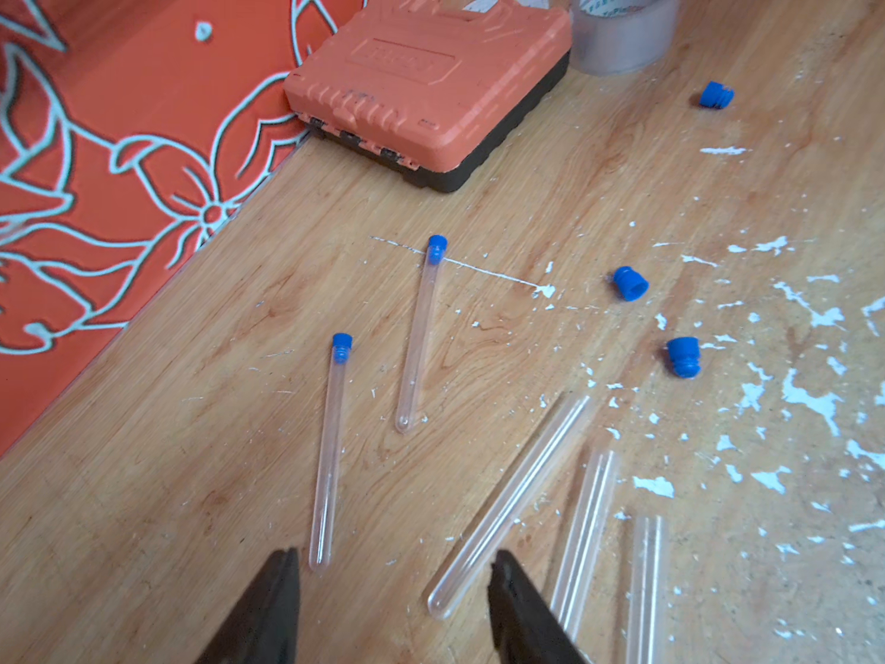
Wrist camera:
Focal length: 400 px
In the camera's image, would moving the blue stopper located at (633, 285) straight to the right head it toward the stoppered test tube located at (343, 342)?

No

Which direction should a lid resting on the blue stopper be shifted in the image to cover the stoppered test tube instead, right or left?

Left

